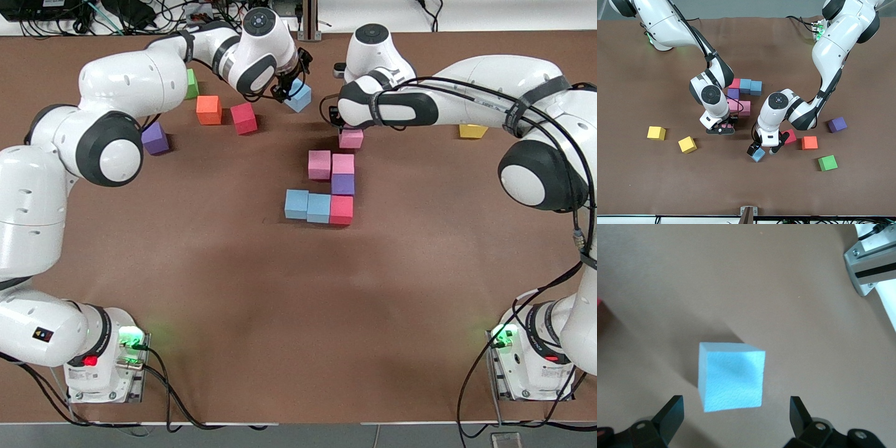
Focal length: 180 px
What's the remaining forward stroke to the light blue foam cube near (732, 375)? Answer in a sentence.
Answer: To be level with the light blue foam cube near (732, 375), the gripper must still advance 1.3 centimeters.
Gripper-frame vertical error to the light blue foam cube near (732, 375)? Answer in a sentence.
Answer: In the end effector frame, the vertical misalignment between the approach axis and the light blue foam cube near (732, 375) is 2.5 centimeters up.
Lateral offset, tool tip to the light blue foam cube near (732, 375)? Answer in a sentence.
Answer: The horizontal offset in the image from the tool tip to the light blue foam cube near (732, 375) is 0.5 centimeters to the left.
